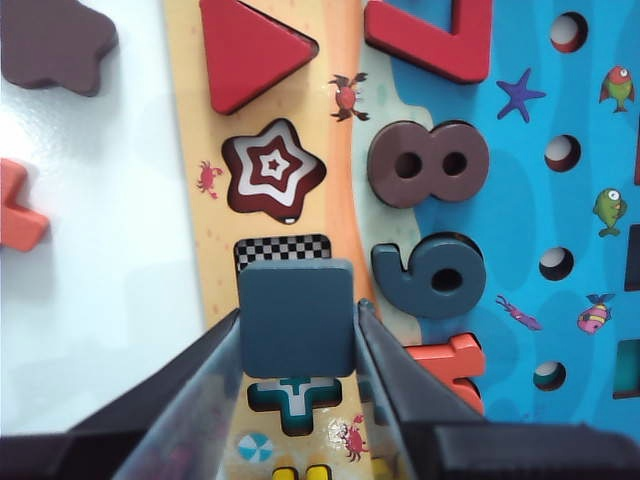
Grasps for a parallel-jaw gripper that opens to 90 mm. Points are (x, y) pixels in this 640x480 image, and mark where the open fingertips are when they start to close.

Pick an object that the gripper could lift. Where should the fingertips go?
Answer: [[320, 164], [527, 164]]

